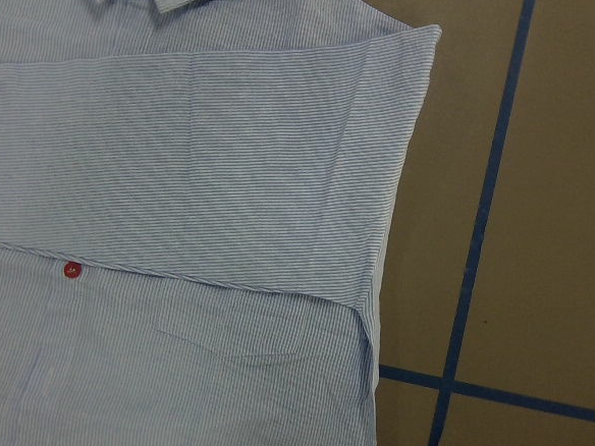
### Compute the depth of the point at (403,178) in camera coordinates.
Roughly 38.7 cm.

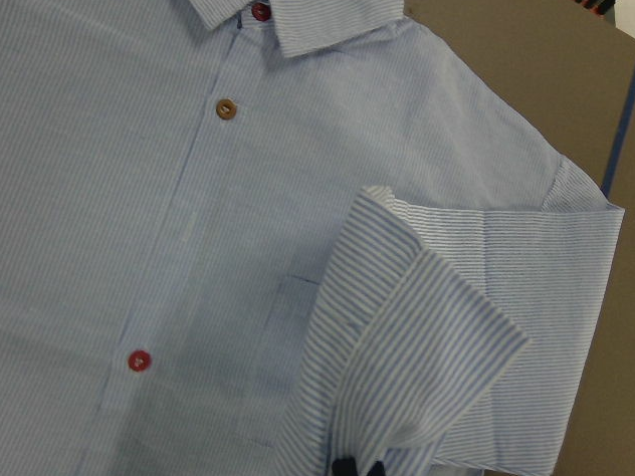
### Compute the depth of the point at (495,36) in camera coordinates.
Roughly 36.5 cm.

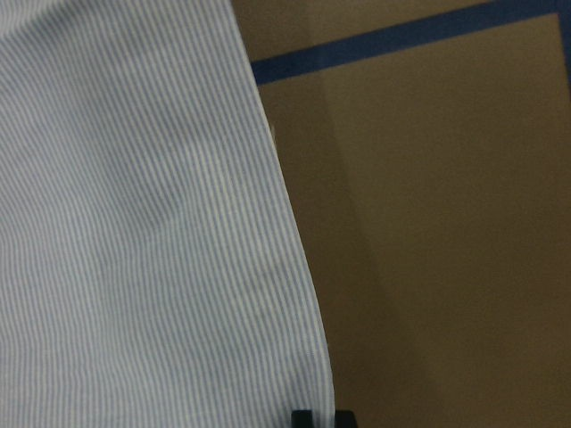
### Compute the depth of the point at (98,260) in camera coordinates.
Roughly 18.5 cm.

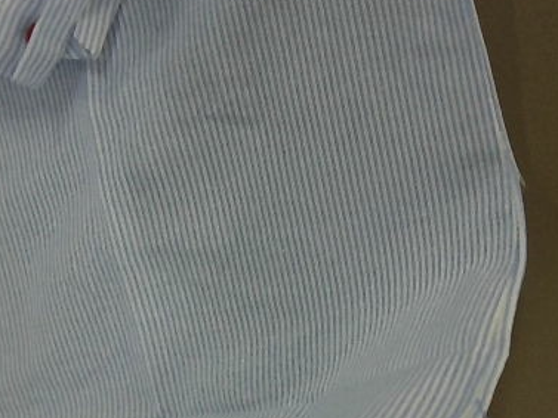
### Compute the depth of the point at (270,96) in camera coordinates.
Roughly 25.5 cm.

